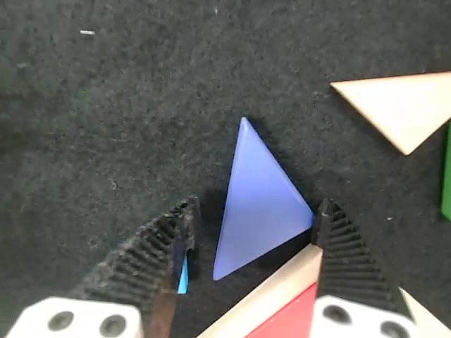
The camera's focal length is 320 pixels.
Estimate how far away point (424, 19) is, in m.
0.104
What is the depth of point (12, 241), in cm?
13.8
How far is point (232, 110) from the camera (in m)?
0.116
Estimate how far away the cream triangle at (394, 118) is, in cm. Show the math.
True span ≈ 2.5 cm
Opposite edges: (390, 76), (397, 148)
Span in the image = sqrt((397 - 390)^2 + (148 - 76)^2) = 72 px
Distance = focal length * true span / span in the image = 320 * 2.5 / 72 = 11.1 cm
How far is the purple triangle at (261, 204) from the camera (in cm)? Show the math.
True span ≈ 3.3 cm
Opposite edges: (226, 198), (313, 214)
Span in the image = sqrt((313 - 226)^2 + (214 - 198)^2) = 88 px
Distance = focal length * true span / span in the image = 320 * 3.3 / 88 = 12.0 cm
